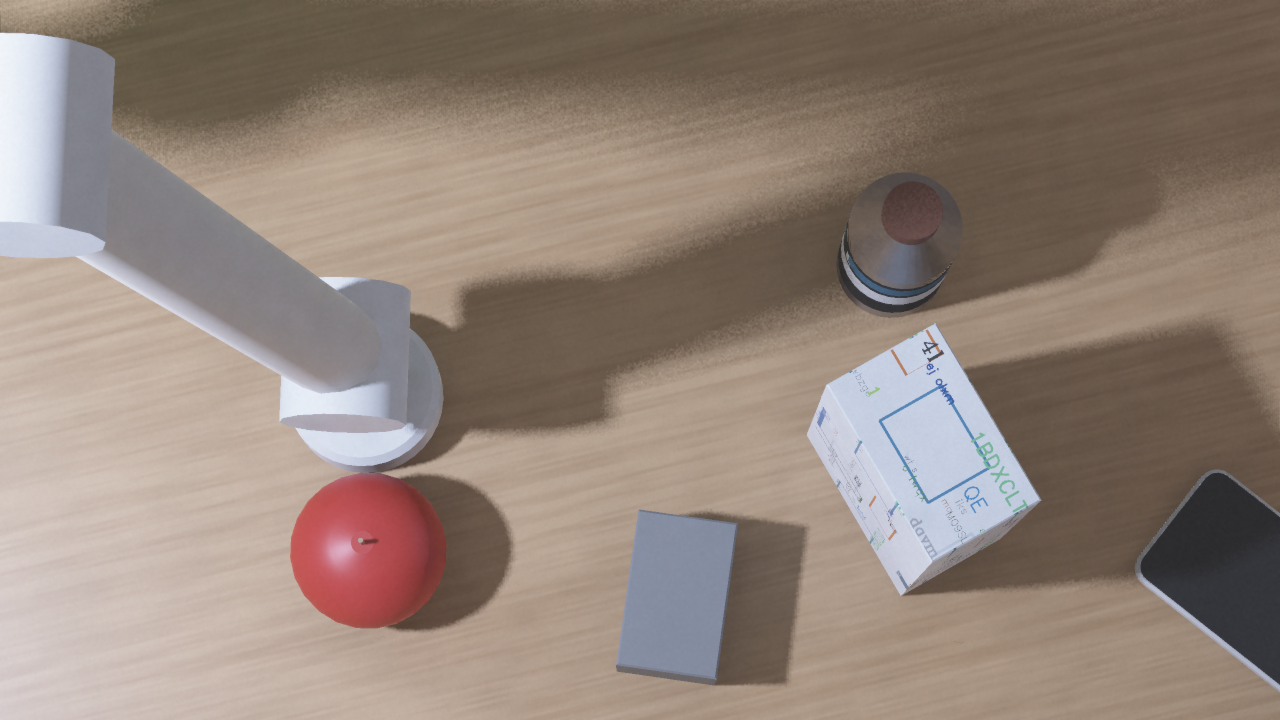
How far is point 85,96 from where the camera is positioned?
3.523 feet

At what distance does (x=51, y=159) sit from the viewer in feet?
3.481

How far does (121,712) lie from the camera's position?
1605 mm

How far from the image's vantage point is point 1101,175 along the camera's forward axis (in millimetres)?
1657

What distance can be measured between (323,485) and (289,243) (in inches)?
5.30

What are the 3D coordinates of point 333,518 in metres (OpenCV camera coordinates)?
(-0.157, 0.081, 1.551)

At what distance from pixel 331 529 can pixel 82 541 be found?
0.518 feet

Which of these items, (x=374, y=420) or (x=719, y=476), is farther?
(x=719, y=476)

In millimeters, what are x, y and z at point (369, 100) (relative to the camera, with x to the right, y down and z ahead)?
(-149, -143, 1663)

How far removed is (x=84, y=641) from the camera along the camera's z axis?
1611 millimetres

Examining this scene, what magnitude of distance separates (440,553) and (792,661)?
0.651 feet

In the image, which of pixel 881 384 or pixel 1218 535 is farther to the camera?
pixel 1218 535

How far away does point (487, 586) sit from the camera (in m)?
1.617

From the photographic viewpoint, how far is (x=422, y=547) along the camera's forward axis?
155.6cm

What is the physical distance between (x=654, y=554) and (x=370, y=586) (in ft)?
0.486

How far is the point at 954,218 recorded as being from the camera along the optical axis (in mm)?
1549

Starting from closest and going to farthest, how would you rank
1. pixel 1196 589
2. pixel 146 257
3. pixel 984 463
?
pixel 146 257 → pixel 984 463 → pixel 1196 589
